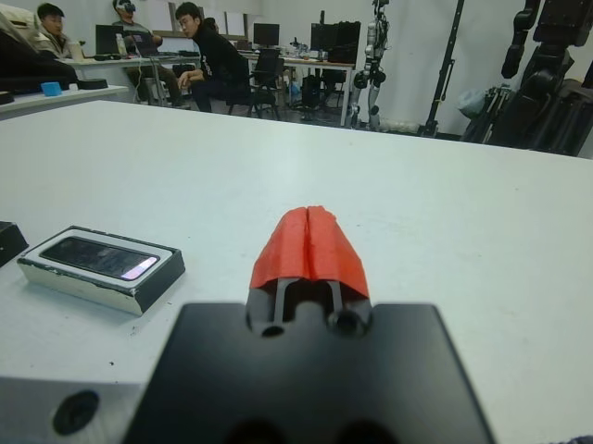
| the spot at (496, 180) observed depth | 419 mm |
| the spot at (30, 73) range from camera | 848 mm |
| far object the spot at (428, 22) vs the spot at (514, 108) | the spot at (428, 22) |
